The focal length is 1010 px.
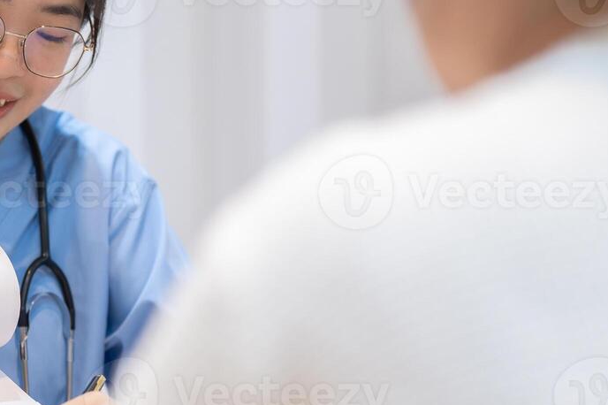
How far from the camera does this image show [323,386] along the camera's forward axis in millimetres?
337

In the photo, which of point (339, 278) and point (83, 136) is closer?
point (339, 278)

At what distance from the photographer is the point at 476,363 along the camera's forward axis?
34cm

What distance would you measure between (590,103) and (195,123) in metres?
1.53

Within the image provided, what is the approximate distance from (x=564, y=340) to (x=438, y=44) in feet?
0.53

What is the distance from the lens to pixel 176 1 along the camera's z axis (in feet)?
6.06

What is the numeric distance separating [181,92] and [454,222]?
1549mm

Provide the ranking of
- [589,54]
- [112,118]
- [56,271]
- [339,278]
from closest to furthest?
[339,278]
[589,54]
[56,271]
[112,118]

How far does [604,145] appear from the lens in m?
0.38

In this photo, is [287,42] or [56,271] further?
[287,42]

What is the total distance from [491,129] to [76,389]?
0.96 meters

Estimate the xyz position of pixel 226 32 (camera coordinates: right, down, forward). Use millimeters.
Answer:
(-145, -318, 1894)

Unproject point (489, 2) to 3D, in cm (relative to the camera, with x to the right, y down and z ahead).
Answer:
(8, -8, 43)

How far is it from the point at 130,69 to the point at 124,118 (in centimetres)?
9

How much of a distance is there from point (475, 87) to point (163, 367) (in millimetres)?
200

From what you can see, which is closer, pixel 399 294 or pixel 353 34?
pixel 399 294

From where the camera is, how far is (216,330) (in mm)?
342

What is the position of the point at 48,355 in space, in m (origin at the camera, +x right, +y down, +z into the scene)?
(-0.31, 0.19, 1.20)

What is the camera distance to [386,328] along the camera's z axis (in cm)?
34

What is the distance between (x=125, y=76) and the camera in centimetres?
181

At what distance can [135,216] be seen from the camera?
1342 mm

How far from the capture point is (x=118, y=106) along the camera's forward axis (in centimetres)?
181

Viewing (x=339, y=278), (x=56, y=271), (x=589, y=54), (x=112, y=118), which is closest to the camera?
(x=339, y=278)
